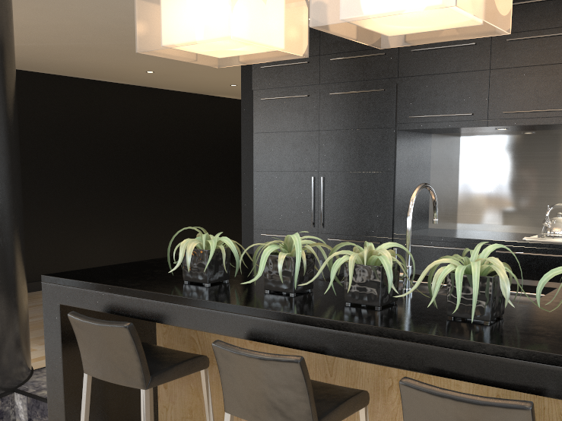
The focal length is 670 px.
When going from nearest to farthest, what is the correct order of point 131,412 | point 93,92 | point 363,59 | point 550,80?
1. point 131,412
2. point 550,80
3. point 363,59
4. point 93,92

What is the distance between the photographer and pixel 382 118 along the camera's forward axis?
5.41 metres

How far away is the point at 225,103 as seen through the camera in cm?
1137

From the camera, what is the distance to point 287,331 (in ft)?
7.26

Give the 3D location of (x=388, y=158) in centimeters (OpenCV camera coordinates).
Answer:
(85, -41, 540)

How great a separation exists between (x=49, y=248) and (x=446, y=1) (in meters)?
7.44

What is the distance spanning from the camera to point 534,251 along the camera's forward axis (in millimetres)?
4764

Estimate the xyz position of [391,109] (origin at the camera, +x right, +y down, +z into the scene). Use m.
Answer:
(0.86, -0.79, 5.37)

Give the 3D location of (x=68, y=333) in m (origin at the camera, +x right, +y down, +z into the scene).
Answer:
(-0.96, 0.55, 2.97)

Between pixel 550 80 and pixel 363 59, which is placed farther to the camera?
pixel 363 59

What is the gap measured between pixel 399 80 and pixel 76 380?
3449 mm

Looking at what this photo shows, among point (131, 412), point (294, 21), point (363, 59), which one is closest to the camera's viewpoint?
point (294, 21)

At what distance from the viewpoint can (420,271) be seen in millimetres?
3133

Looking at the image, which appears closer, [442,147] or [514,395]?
[514,395]

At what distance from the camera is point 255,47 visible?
303 cm

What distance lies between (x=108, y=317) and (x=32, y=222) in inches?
227

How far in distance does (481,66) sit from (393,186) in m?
1.09

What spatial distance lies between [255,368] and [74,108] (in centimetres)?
747

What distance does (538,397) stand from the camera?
7.58 feet

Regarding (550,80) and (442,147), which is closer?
(550,80)

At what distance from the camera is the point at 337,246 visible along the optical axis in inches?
95.2

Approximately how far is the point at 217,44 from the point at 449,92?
8.61 feet

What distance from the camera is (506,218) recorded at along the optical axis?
555cm
